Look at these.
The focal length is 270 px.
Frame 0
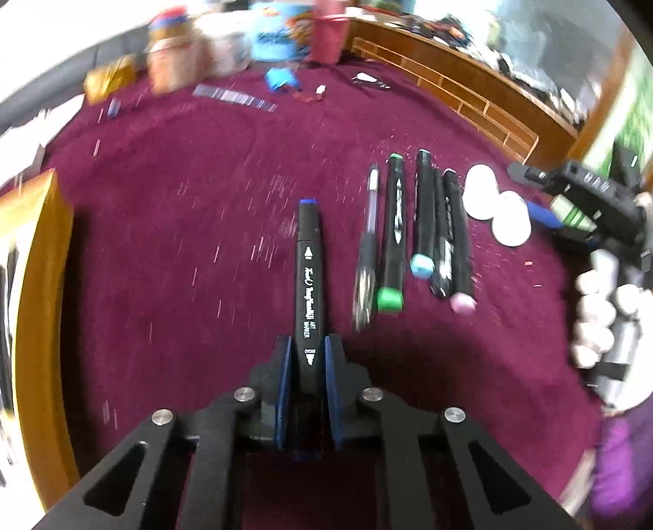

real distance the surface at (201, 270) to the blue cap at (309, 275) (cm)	6
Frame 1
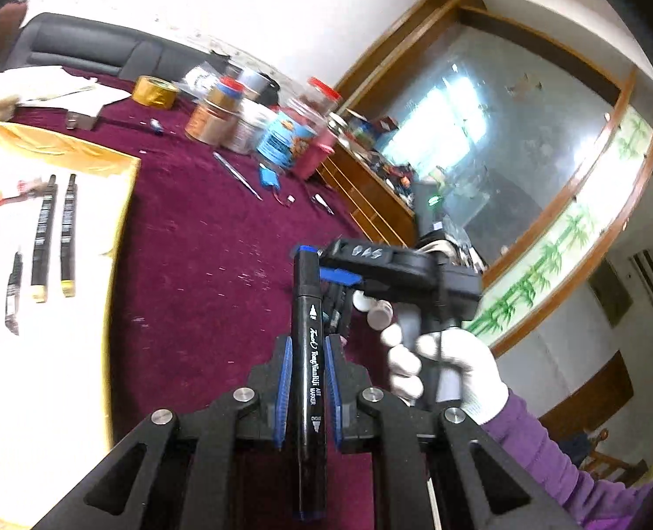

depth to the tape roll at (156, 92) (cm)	40
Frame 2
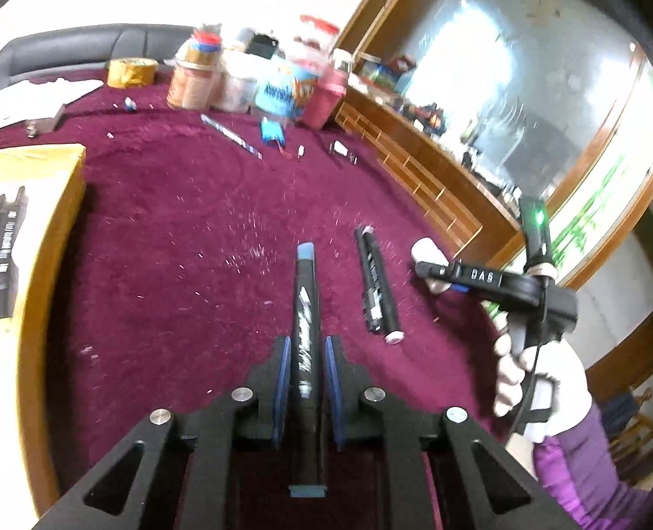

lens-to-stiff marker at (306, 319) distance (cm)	13
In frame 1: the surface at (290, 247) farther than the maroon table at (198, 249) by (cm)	13
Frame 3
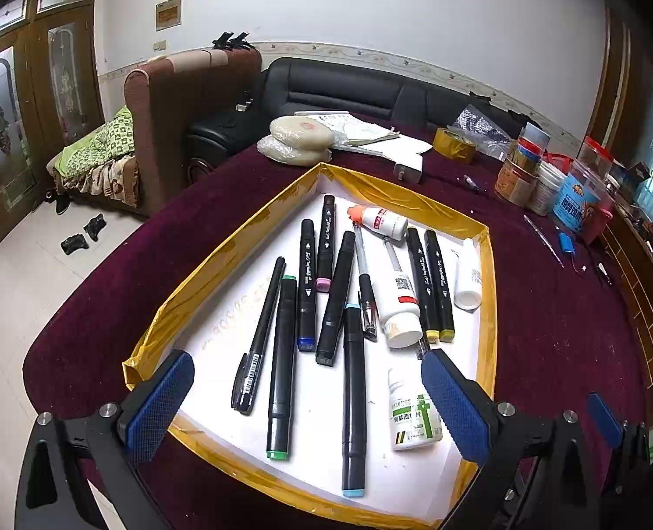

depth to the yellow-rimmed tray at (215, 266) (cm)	20
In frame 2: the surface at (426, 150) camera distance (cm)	94
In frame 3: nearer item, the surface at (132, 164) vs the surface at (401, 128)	surface at (401, 128)
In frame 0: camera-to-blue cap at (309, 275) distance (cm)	14
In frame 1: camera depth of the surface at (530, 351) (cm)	87
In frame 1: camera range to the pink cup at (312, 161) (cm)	61
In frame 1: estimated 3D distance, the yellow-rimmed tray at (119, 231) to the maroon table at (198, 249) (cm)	10
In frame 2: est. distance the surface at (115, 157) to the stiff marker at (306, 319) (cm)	27
